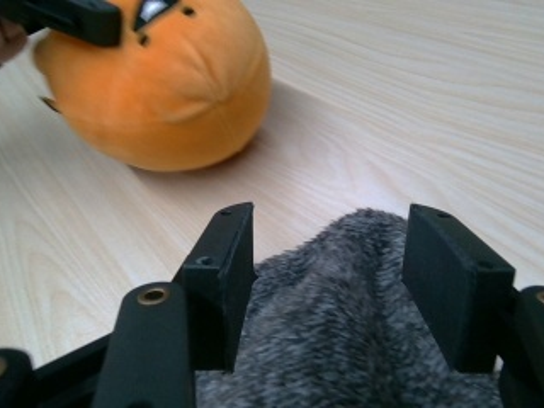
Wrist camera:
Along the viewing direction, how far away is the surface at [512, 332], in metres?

Maybe 0.063 metres.

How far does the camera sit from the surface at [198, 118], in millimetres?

It's roughly 201 millimetres from the lens.

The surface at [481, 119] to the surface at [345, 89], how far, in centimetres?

~10.0 centimetres

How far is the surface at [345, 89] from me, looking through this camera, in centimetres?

The surface at [345, 89] sits about 28.2 centimetres away.

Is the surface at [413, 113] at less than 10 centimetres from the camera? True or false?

False.

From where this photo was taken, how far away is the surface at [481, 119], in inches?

The camera is 9.0 inches from the surface at [481, 119].

